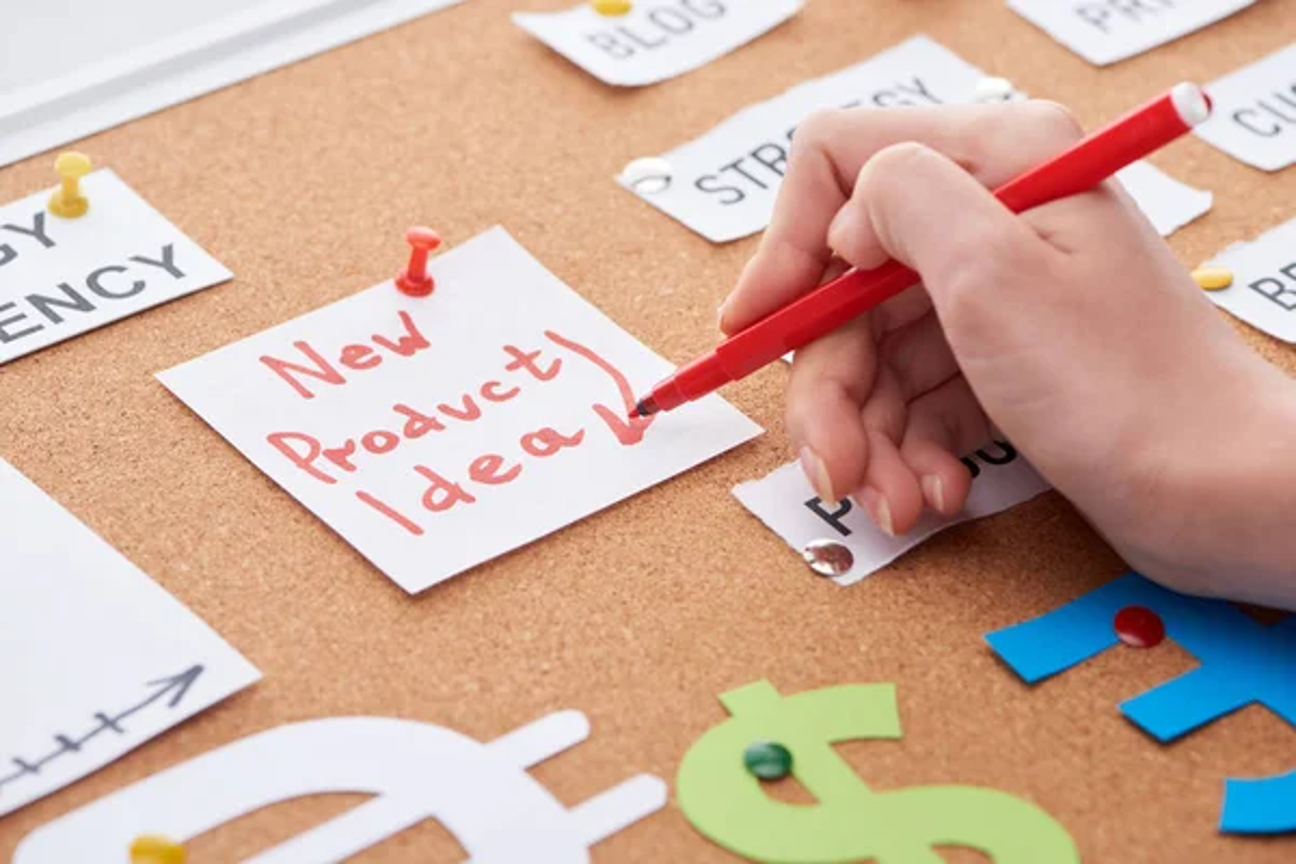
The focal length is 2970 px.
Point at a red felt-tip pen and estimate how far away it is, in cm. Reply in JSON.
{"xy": [895, 275], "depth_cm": 58.8}
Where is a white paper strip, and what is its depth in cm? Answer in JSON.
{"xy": [765, 137], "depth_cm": 71.5}
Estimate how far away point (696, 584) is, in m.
0.579
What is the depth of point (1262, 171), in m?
0.707
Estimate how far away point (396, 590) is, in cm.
57.4
